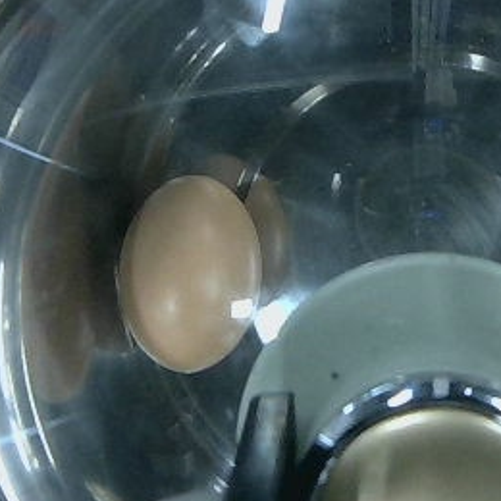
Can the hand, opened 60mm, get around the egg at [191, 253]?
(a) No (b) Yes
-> (b) Yes
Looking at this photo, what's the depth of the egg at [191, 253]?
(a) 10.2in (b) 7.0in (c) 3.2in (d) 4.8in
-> (a) 10.2in
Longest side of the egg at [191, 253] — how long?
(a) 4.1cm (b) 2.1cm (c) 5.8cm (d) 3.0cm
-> (c) 5.8cm
